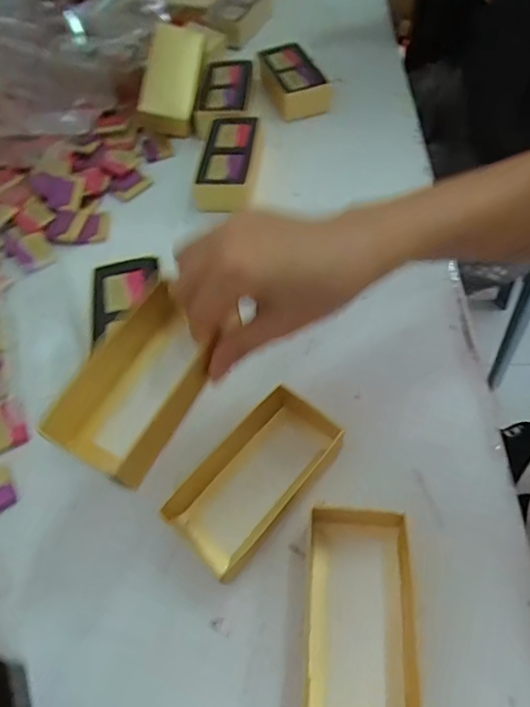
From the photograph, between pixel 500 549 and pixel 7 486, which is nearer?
pixel 500 549

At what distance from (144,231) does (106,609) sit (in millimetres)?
327

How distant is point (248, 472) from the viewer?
31.9 cm

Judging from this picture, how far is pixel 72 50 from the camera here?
0.578 m

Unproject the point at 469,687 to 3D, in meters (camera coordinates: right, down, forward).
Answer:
(0.108, 0.175, 0.247)

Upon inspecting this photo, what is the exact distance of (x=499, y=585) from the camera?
0.270m

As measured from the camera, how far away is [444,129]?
0.853 meters

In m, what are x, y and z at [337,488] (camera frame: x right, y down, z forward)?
(0.048, 0.089, 0.310)

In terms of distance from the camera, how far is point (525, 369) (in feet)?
3.833

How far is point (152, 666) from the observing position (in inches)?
10.37

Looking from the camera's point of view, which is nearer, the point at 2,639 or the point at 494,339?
the point at 2,639

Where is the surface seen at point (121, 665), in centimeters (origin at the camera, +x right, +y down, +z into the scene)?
(-8.0, 17.5, 26.4)

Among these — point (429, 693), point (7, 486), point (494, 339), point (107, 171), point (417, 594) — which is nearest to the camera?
point (429, 693)

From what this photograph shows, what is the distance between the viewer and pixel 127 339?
0.299 meters

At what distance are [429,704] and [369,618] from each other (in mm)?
47

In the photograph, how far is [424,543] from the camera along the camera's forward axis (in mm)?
287

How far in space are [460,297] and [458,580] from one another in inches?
8.45

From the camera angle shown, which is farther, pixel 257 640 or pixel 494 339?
pixel 494 339

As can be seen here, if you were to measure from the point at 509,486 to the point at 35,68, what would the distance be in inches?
25.63

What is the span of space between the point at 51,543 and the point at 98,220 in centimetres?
30.6

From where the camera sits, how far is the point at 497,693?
244 mm

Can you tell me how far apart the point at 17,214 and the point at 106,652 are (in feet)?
1.348

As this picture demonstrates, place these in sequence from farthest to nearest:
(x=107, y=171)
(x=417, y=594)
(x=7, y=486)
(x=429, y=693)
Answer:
1. (x=107, y=171)
2. (x=7, y=486)
3. (x=417, y=594)
4. (x=429, y=693)
